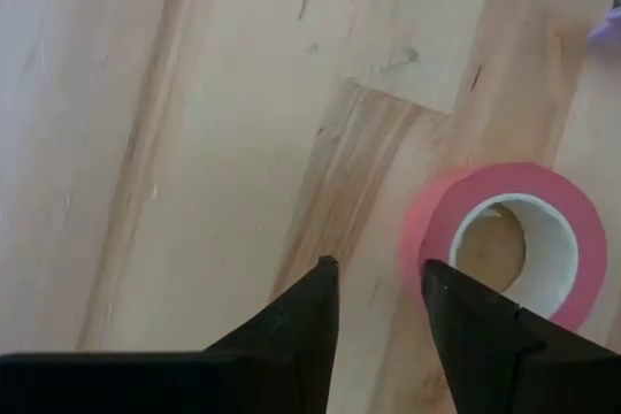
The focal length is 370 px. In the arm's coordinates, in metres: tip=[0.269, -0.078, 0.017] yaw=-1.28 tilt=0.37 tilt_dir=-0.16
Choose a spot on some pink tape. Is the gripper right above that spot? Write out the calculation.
Pink tape: pixel (507, 244)
Where the gripper would land: (358, 255)
Gap right in the image ≈ 0.058 m
Gap up in the image ≈ 0.005 m
Image right, in the arm's axes = (cos(yaw), sin(yaw)) = (cos(-1.28), sin(-1.28)) = (0.287, -0.958)
Image up, in the arm's axes = (-sin(yaw), cos(yaw)) = (0.958, 0.287)
Move = gap right * image right + gap up * image up = 0.058 * (0.287, -0.958) + 0.005 * (0.958, 0.287) = (0.021, -0.054) m
Goal = tip + move = (0.269, -0.078) + (0.021, -0.054) = (0.290, -0.132) m
Length of the move = sqrt(0.021^2 + (-0.054)^2) = 0.058 m
Lined up (within 0.02 m)? 0.058 >= 0.02, so no
